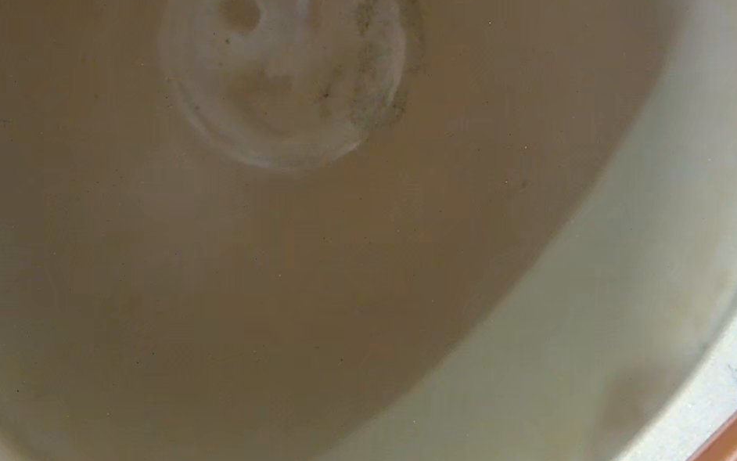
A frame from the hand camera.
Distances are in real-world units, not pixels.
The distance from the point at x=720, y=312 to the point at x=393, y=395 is 4.2 cm.
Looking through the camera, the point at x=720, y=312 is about 6.4 cm away.
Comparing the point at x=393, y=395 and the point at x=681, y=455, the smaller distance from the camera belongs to the point at x=393, y=395.
